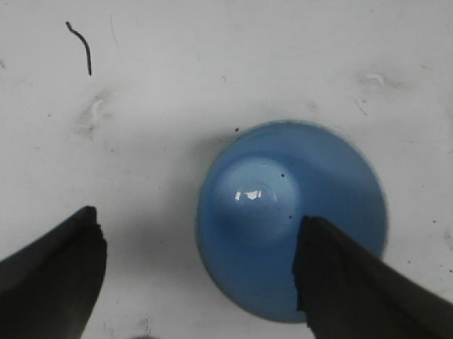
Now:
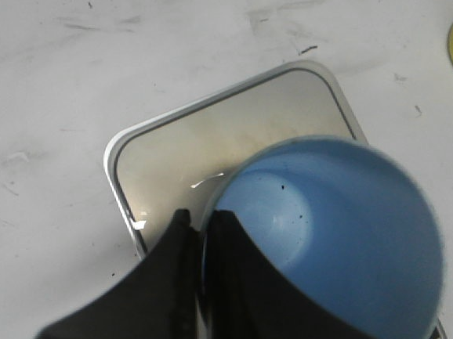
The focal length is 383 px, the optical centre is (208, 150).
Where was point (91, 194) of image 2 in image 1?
[433, 138]
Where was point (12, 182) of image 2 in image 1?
[363, 101]
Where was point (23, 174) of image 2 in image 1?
[375, 96]
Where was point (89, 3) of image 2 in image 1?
out of view
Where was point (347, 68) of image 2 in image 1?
out of view
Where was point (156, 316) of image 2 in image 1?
on the gripper
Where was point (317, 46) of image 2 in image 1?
out of view
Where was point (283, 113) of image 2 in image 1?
out of view
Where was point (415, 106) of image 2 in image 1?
out of view
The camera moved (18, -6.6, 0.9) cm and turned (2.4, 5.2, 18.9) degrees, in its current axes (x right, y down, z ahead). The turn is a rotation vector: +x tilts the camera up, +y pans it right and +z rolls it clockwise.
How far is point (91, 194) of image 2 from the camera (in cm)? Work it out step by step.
Match in image 1: (433, 138)
Lens distortion: small
With the camera's turn undone = (433, 138) rotated by (-2.4, -5.2, -18.9) degrees = (376, 91)
Disparity in x = 376 - 91 = 285 px
Pixels from centre = 376 - 208 = 168 px
Depth = (focal length × move right - pixels from centre × move ahead) / disparity = (383 × 18 - 168 × 0.9) / 285 = (6894 - 151.2) / 285 = 6742.8 / 285 = 23.7 cm
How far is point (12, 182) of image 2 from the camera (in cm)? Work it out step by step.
Match in image 1: (363, 101)
Lens distortion: small
With the camera's turn undone = (363, 101) rotated by (-2.4, -5.2, -18.9) degrees = (303, 78)
Disparity in x = 303 - 12 = 291 px
Pixels from centre = 303 - 208 = 95 px
Depth = (focal length × move right - pixels from centre × move ahead) / disparity = (383 × 18 - 95 × 0.9) / 291 = (6894 - 85.5) / 291 = 6808.5 / 291 = 23.4 cm
